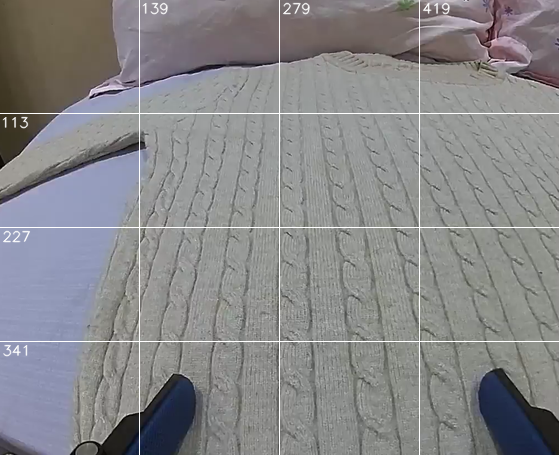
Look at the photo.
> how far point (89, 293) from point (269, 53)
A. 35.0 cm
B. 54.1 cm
A
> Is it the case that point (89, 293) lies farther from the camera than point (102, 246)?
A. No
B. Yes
A
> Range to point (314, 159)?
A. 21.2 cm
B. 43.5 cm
A
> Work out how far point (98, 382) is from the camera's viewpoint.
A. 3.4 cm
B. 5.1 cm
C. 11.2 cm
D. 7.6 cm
C
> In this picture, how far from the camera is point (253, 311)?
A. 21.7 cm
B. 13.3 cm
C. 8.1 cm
B
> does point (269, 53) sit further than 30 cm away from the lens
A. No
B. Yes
B
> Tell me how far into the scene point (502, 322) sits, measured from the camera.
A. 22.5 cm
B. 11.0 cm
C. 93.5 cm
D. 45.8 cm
B
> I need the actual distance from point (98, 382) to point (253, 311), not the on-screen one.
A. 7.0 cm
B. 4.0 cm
A
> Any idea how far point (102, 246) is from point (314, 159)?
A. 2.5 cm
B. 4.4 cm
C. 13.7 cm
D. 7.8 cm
C
